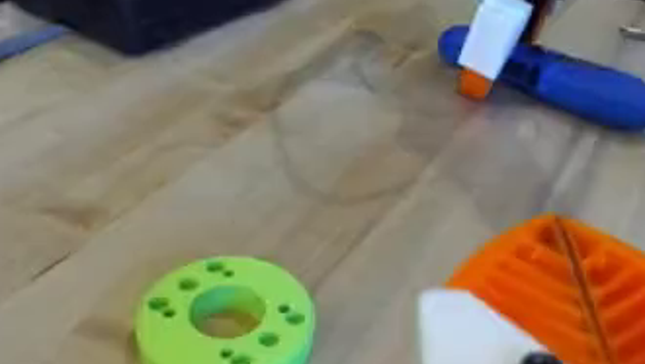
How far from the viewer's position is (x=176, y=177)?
49.4cm

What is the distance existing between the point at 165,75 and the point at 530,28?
31.2cm

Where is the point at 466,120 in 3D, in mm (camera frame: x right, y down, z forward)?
(120, -51, 586)

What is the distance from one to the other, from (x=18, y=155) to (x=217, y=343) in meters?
0.241

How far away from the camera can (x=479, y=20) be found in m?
0.575

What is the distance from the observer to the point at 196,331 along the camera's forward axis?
1.156 feet

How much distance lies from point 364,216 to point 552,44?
0.379 meters

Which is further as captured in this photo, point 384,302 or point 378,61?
point 378,61

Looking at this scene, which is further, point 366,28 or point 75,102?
point 366,28

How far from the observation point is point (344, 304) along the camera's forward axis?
0.402 m

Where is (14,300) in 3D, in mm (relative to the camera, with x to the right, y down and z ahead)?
(-162, 63, 392)

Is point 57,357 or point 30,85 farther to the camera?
point 30,85

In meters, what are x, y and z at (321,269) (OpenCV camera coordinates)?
(0.000, 0.052, 0.425)

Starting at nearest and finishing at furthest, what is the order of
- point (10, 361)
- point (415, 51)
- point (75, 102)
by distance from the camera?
1. point (10, 361)
2. point (75, 102)
3. point (415, 51)

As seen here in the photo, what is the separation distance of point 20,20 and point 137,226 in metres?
0.329

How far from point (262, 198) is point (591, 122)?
0.302 meters

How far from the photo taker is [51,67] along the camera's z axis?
2.009ft

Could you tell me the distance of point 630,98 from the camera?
0.563 metres

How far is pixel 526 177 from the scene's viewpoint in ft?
1.710

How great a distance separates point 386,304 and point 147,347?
133mm

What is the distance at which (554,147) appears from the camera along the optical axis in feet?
1.835

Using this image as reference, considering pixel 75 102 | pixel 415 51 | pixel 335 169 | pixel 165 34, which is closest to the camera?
pixel 335 169

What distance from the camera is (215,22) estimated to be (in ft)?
2.271
